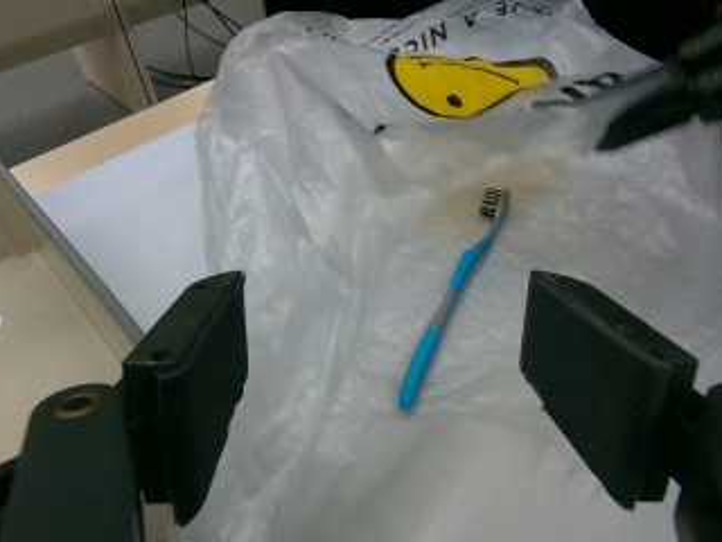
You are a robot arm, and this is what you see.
[request] how much further back is the surface at x=32, y=71 compared to the blue toothbrush at pixel x=450, y=299
[reply] 176.3 cm
[request] Measure how much further back the surface at x=55, y=369 is relative to the surface at x=571, y=324.
[reply] 17.9 cm
[request] Which is farther away in this picture, the surface at x=488, y=464 or the surface at x=608, y=179?
[reply] The surface at x=608, y=179
[request] I want to know how far the surface at x=145, y=154 is from the camera.
[reply] 41.3 cm
[request] How much distance separates the camera from the surface at x=249, y=430?
[reply] 24.4 cm
[request] How far does the blue toothbrush at pixel x=450, y=299 sit from the surface at x=571, y=324?
[reply] 20.5 cm
[request] How far apart are the surface at x=145, y=154 and the surface at x=32, y=71 in real space, point to point?
[reply] 218.9 cm
